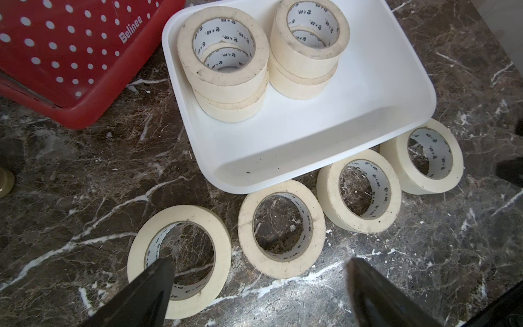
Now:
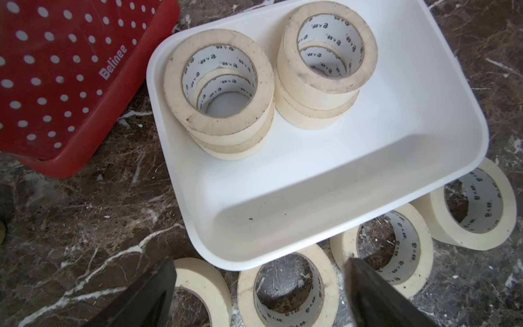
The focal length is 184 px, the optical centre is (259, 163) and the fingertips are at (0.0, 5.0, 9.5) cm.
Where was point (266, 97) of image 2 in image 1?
[262, 59]
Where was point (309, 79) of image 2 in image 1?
[297, 47]
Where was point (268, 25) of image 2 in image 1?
[263, 8]
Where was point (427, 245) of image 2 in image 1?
[396, 188]
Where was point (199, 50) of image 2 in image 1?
[207, 21]
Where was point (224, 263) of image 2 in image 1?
[230, 186]
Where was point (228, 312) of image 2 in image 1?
[230, 248]
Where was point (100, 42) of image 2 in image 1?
[123, 8]
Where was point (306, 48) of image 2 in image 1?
[294, 31]
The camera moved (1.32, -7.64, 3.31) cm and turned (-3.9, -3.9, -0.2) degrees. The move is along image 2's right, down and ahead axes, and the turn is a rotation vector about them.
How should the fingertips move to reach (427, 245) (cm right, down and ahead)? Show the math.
In image 1: (396, 188)
Lens distortion: small
Corrected for the turn = (396, 188) rotated by (3.9, 3.9, 0.2) degrees = (415, 177)
Disparity in y = 177 − 245 = -68 px
Pixels from centre = 177 − 163 = 14 px
Depth = (focal length × move down − pixels from centre × move ahead) ÷ disparity = (184 × (-7.64) − 14 × 3.31) ÷ (-68) = (-1405.76 − 46.34) ÷ (-68) = -1452.1 ÷ (-68) = 21.4 cm
Right of the camera ≈ 19.6 cm
Down from the camera ≈ 9.1 cm
From the fingertips = (right, down, depth) − fingertips = (19.6, 9.1, 21.4) − (0.0, 5.0, 9.5) = (19.6, 4.1, 11.9) cm
Would the fingertips close on that exact spot? no
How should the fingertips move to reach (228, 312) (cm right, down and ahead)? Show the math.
In image 1: (230, 248)
Lens distortion: small
Corrected for the turn = (230, 248) rotated by (3.9, 3.9, 0.2) degrees = (243, 233)
Disparity in y = 233 − 312 = -79 px
Pixels from centre = 233 − 163 = 70 px
Depth = (focal length × move down − pixels from centre × move ahead) ÷ disparity = (184 × (-7.64) − 70 × 3.31) ÷ (-79) = (-1405.76 − 231.7) ÷ (-79) = -1637.46 ÷ (-79) = 20.7 cm
Right of the camera ≈ -3.5 cm
Down from the camera ≈ 15.8 cm
From the fingertips = (right, down, depth) − fingertips = (-3.5, 15.8, 20.7) − (0.0, 5.0, 9.5) = (-3.5, 10.8, 11.2) cm
Would the fingertips close on that exact spot? no
